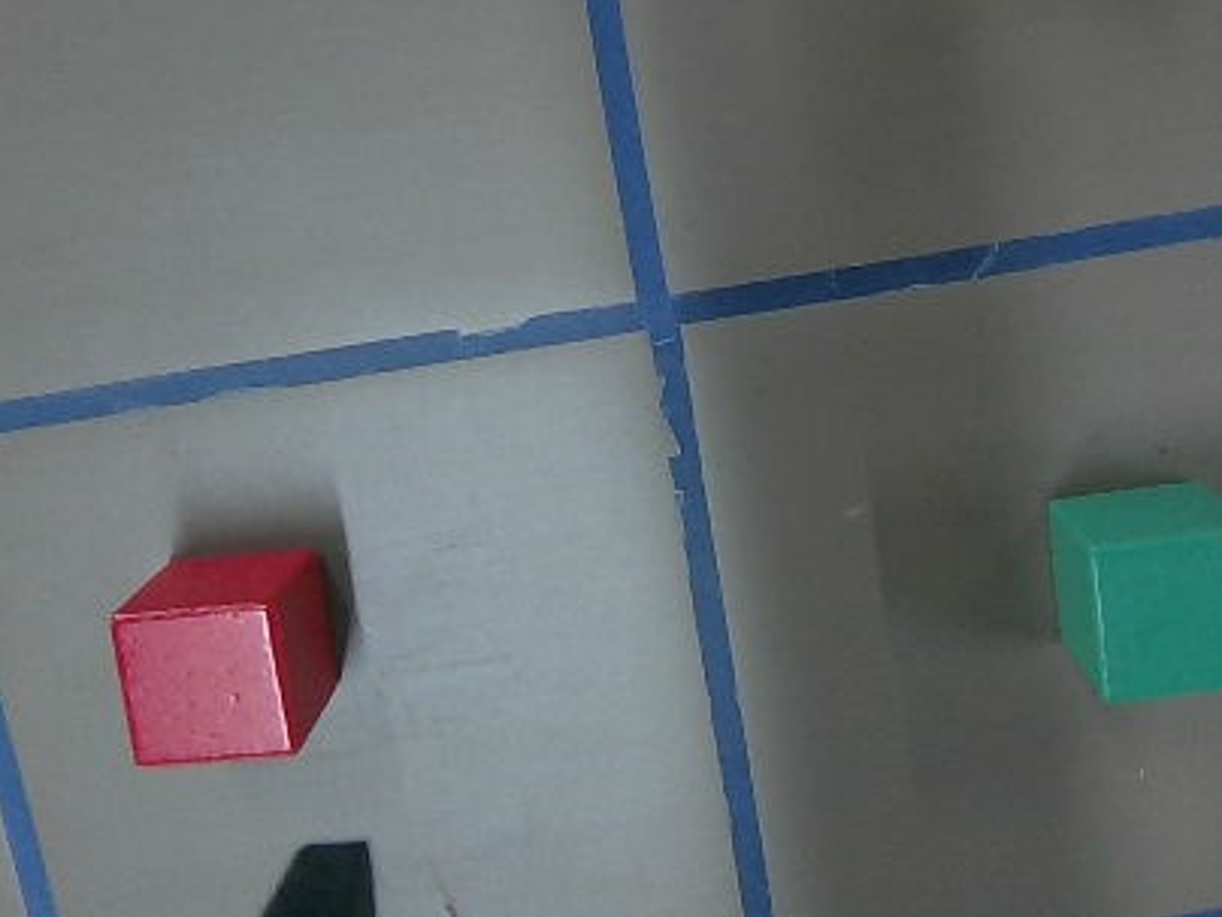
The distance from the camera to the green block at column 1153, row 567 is 16 in.
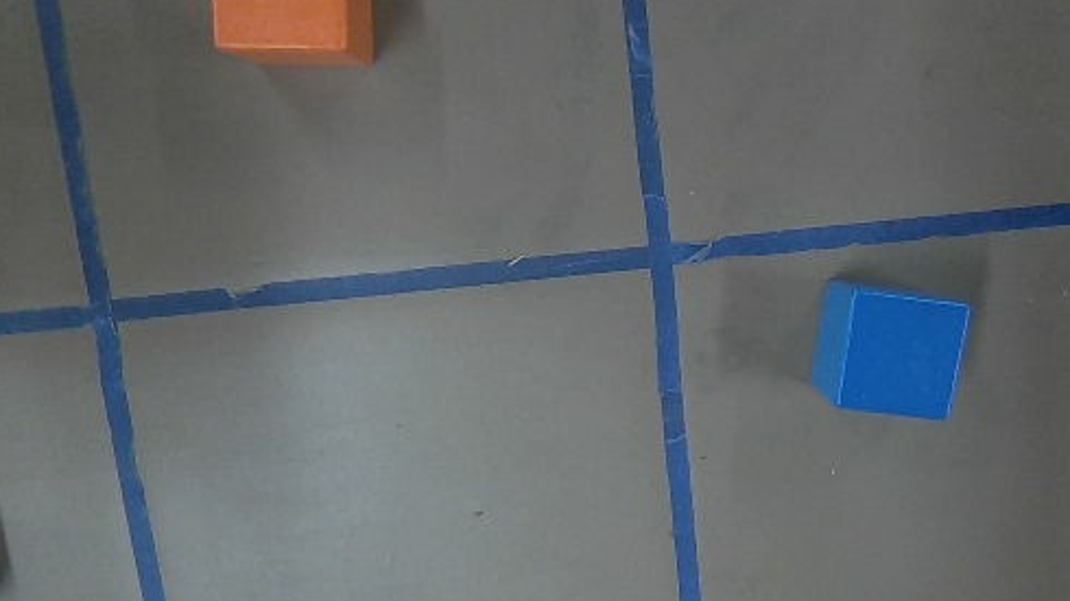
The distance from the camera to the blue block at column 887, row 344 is 16 in.
